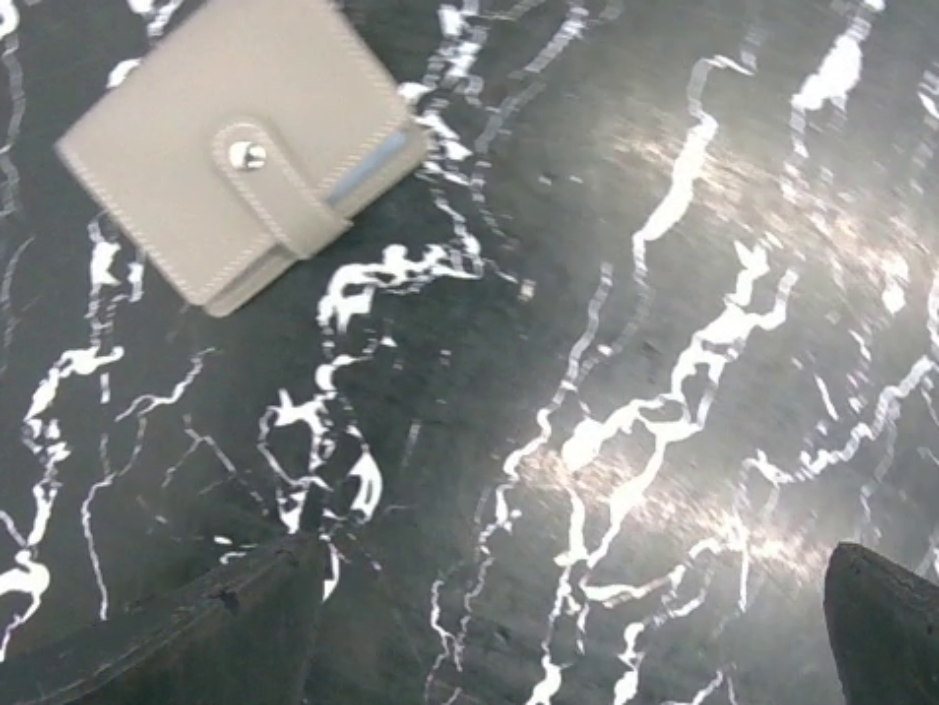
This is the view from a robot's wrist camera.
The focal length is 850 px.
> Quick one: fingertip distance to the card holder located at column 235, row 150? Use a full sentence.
Distance from the claw tips to the card holder located at column 235, row 150 is estimated at 21 cm.
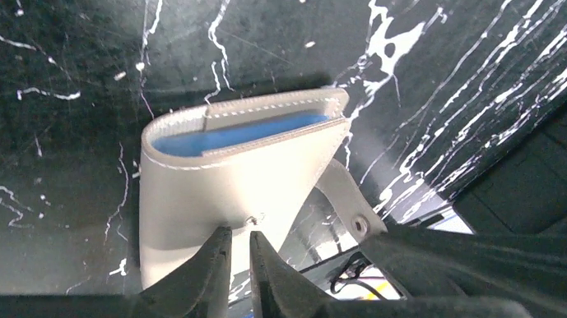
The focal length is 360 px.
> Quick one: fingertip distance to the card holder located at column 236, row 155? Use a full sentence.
Distance from the claw tips to the card holder located at column 236, row 155 is estimated at 5 cm.
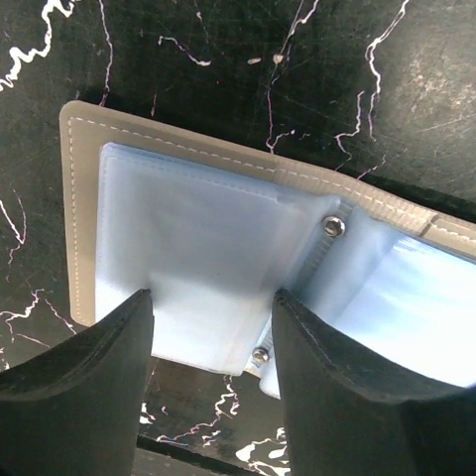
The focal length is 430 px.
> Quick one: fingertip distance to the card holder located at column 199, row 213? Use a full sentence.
Distance from the claw tips to the card holder located at column 199, row 213 is estimated at 4 cm.
